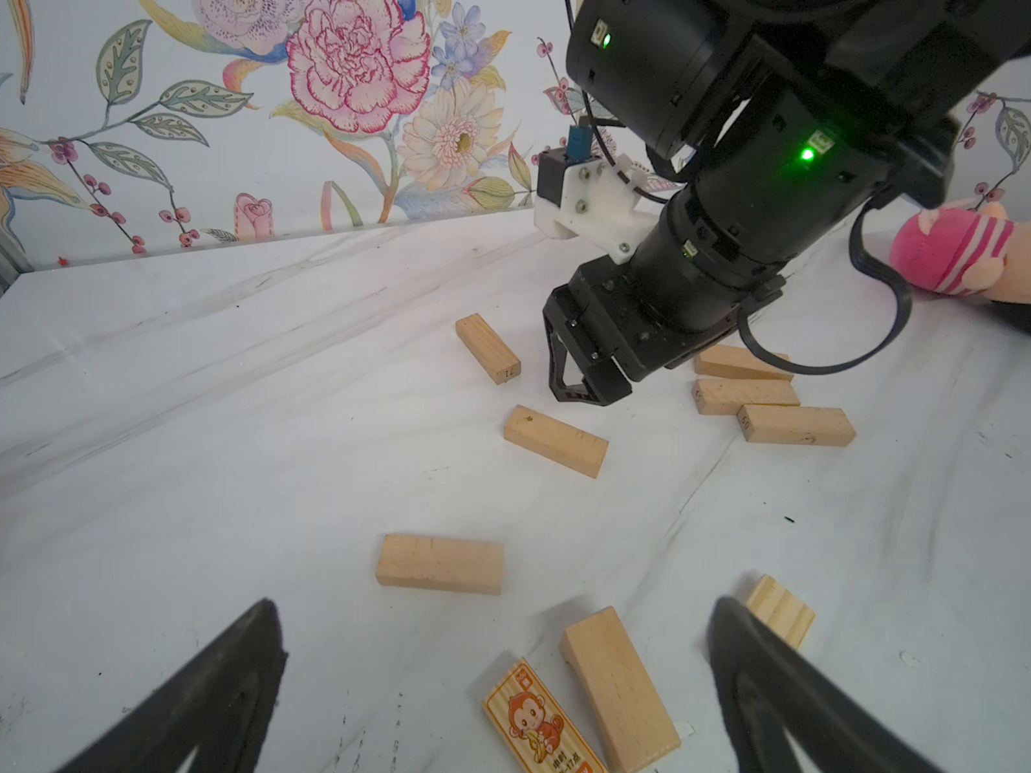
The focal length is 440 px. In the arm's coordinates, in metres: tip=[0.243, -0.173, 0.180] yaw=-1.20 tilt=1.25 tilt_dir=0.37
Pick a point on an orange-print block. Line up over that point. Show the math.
Orange-print block: pixel (552, 750)
Spot straight below the gripper: (491, 746)
Gap right in the picture ≈ 0.029 m
Gap up in the picture ≈ -0.004 m
Picture right, in the arm's axes = (cos(yaw), sin(yaw)) = (cos(-1.20), sin(-1.20)) = (0.362, -0.932)
Picture up, in the arm's axes = (-sin(yaw), cos(yaw)) = (0.932, 0.362)
Move = gap right × picture right + gap up × picture up = 0.029 × (0.362, -0.932) + (-0.004) × (0.932, 0.362) = (0.007, -0.028) m
Goal = tip + move = (0.243, -0.173) + (0.007, -0.028) = (0.250, -0.201) m
Distance to move = √(0.007² + (-0.028)²) = 0.029 m
Lined up before the move (within 0.02 m)? 0.029 ≥ 0.02, so no
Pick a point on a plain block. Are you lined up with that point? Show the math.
Plain block: pixel (638, 729)
Spot straight below the gripper: (491, 746)
Gap right in the picture ≈ 0.067 m
Gap up in the picture ≈ 0.001 m
Picture right, in the arm's axes = (cos(yaw), sin(yaw)) = (cos(-1.20), sin(-1.20)) = (0.362, -0.932)
Picture up, in the arm's axes = (-sin(yaw), cos(yaw)) = (0.932, 0.362)
Move = gap right × picture right + gap up × picture up = 0.067 × (0.362, -0.932) + 0.001 × (0.932, 0.362) = (0.025, -0.062) m
Goal = tip + move = (0.243, -0.173) + (0.025, -0.062) = (0.268, -0.235) m
Distance to move = √(0.025² + (-0.062)²) = 0.067 m
Lined up (within 0.02 m)? 0.067 ≥ 0.02, so no
